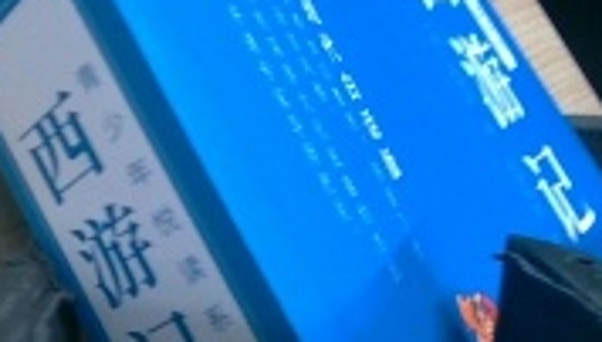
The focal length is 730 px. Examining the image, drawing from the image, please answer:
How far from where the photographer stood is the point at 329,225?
98mm

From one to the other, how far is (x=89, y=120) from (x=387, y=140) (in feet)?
0.20

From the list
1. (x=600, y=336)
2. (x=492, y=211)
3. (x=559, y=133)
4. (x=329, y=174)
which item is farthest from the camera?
(x=559, y=133)

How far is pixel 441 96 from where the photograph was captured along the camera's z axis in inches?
6.17

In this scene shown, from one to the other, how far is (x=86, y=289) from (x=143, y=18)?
0.101 ft

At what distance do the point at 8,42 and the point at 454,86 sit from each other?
109mm

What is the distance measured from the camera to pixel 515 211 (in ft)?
0.51

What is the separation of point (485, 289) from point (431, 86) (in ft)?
0.15

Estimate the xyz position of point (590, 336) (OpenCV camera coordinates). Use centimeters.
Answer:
(2.9, 1.7, 7.8)

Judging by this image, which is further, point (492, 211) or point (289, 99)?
point (492, 211)

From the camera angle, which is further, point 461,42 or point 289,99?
point 461,42

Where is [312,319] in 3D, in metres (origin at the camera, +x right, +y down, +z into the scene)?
(0.001, 0.017, 0.084)

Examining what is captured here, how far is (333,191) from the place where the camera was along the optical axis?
0.10m

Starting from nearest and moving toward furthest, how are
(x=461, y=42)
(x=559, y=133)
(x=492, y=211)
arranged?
(x=492, y=211), (x=461, y=42), (x=559, y=133)

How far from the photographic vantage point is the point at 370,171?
0.12m

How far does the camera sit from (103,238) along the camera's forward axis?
3.28 inches

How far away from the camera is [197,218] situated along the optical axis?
82 mm

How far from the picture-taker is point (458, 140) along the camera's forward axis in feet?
0.50

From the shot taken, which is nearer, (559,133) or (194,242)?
(194,242)

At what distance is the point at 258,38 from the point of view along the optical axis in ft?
0.35

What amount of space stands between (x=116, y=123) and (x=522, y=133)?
12.6 cm

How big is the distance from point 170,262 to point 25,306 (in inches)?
0.70

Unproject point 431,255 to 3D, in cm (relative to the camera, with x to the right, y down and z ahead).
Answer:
(2.0, 1.3, 11.7)
